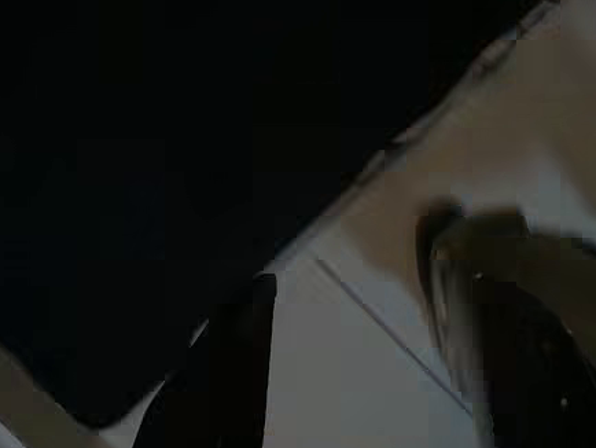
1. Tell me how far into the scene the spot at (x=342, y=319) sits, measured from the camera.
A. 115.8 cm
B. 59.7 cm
B. 59.7 cm
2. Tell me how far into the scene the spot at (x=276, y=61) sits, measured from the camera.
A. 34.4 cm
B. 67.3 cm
A. 34.4 cm
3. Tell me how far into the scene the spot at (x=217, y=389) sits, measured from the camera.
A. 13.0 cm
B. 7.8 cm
B. 7.8 cm
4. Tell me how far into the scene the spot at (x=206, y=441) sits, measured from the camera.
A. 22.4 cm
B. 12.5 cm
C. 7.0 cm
C. 7.0 cm
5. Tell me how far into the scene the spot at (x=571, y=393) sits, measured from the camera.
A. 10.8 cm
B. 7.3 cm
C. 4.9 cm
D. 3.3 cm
B. 7.3 cm
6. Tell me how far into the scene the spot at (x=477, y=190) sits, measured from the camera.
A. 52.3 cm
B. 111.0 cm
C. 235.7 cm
A. 52.3 cm
